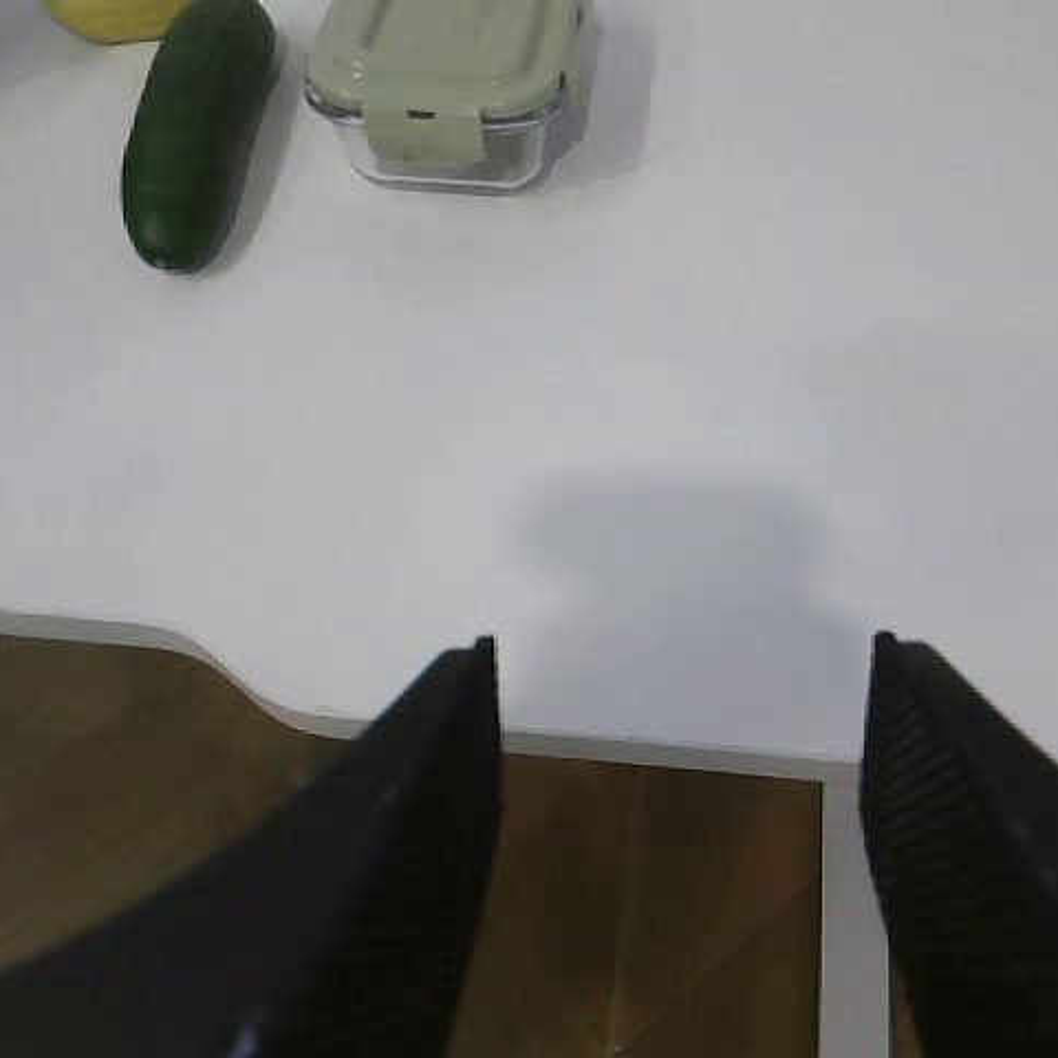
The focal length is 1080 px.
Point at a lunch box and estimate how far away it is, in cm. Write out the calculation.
Location: (448, 89)
Endpoints: (307, 96), (578, 96)
Span in pixels = 578 - 307 = 271 px
True span ~ 10.6 cm
Depth = focal length * true span / span in pixels = 1080 * 10.6 / 271 = 42.2 cm
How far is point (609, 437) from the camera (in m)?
0.398
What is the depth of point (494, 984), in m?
1.041
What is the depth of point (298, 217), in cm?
45.8
